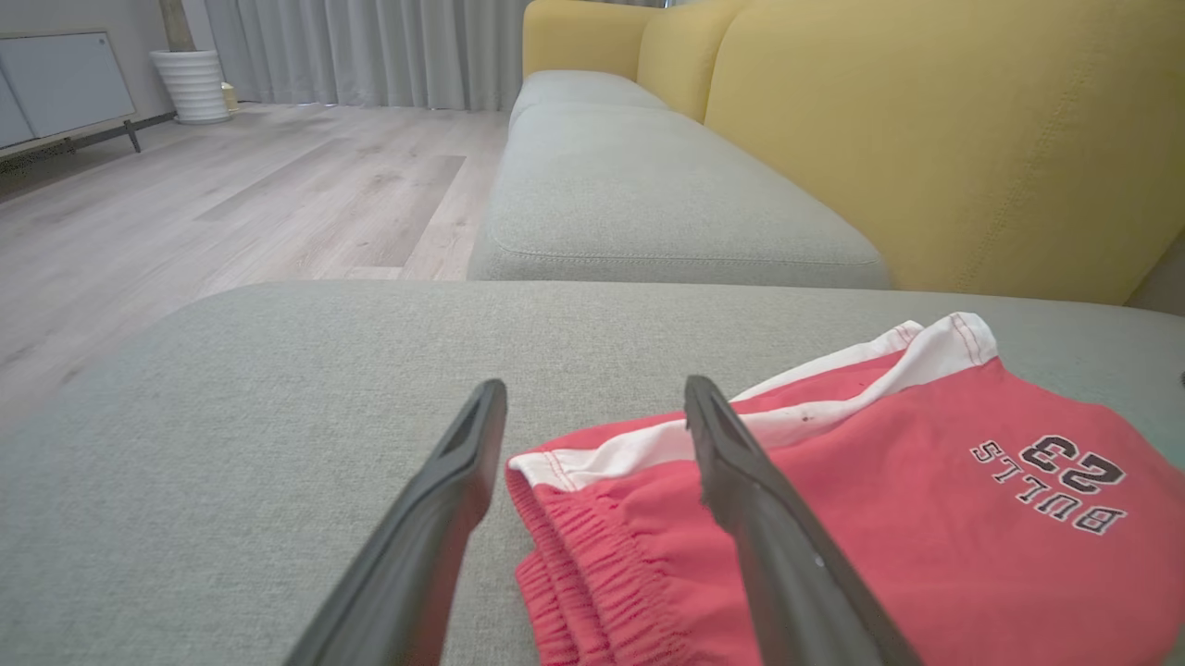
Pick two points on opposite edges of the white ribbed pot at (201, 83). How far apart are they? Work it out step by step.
Actual size ≈ 28.3 cm
Endpoints: (168, 90), (221, 79)
Size in the image = √((221 − 168)² + (90 − 79)²) = 54 px
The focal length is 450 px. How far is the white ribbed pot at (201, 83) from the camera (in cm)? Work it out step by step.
Distance from the camera = focal length × actual size ÷ size in the image = 450 × 28.3 ÷ 54 = 235.8 cm
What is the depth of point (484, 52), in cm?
312.0
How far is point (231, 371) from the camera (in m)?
0.270
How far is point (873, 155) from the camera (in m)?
0.687
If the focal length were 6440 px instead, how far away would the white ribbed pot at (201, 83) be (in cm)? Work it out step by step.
Distance from the camera = focal length × actual size ÷ size in the image = 6440 × 28.3 ÷ 54 = 3375.0 cm
